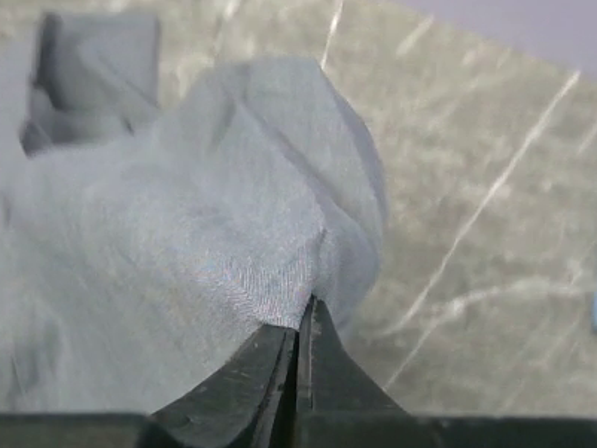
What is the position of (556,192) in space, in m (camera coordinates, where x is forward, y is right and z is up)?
(0.505, 0.227, 0.027)

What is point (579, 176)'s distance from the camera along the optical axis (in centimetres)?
51.3

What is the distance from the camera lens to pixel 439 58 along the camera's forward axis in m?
0.556

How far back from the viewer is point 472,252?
1.577 feet

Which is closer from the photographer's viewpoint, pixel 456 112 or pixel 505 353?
pixel 505 353

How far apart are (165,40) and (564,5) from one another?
14.09 inches

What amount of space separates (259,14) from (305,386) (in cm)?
53.2

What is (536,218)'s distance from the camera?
19.50 inches

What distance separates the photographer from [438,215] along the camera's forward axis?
49.3cm

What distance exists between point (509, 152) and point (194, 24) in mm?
316

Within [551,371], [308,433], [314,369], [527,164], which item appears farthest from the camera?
[527,164]

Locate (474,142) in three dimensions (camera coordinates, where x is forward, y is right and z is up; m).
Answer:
(0.522, 0.158, 0.073)

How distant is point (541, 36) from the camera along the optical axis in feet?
1.770

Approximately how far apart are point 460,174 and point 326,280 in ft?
1.268

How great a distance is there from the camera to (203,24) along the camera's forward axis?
1.843ft

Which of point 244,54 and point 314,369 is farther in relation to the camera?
point 244,54

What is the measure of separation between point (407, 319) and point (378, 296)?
28 millimetres

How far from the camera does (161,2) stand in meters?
0.570

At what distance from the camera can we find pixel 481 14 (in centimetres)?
54.6

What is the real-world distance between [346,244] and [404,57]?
0.435m

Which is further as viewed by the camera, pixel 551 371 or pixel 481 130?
pixel 481 130

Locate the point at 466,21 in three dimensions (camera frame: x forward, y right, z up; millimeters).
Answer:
(561, 162, 195)

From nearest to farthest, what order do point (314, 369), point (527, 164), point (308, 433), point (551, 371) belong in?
point (308, 433), point (314, 369), point (551, 371), point (527, 164)
